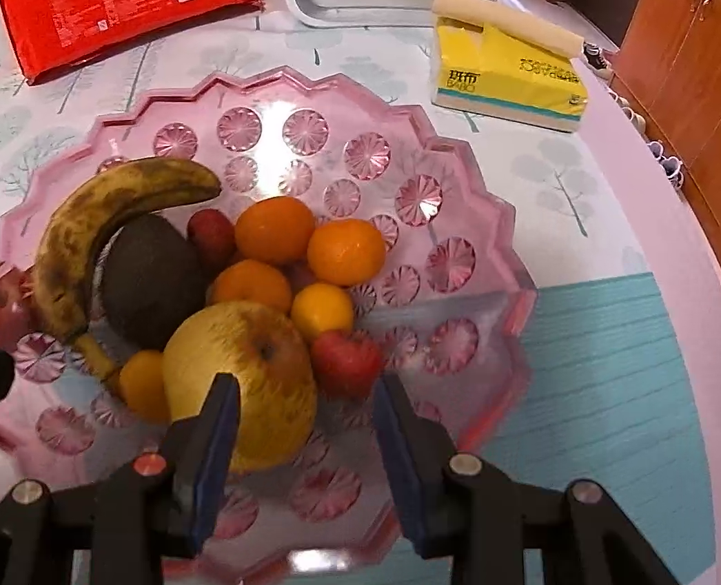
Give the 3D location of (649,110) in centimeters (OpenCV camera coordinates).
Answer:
(138.2, -80.6, 148.6)

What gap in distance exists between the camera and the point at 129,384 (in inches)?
6.71

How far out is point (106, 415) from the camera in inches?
6.71

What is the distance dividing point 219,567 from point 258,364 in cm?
7.5

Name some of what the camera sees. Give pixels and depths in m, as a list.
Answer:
- spotted banana [84, 228]: 0.182 m
- yellow pear-like fruit [249, 366]: 0.142 m
- pink scalloped tray [305, 131]: 0.247 m

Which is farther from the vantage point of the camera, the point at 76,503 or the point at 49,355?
the point at 49,355

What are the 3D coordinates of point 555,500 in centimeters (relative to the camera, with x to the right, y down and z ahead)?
(4.2, 4.4, 7.4)

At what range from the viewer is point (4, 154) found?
0.288m

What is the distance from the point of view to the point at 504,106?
0.320 m

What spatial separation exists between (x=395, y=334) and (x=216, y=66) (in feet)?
1.049

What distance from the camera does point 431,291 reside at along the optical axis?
0.693 ft

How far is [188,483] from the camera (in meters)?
0.071

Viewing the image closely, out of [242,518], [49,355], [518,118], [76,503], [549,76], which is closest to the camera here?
[76,503]

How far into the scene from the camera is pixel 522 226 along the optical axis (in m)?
0.278

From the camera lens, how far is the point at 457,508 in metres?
0.074

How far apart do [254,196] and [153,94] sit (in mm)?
96

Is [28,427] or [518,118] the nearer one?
[28,427]

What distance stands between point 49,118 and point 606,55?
250.6 cm
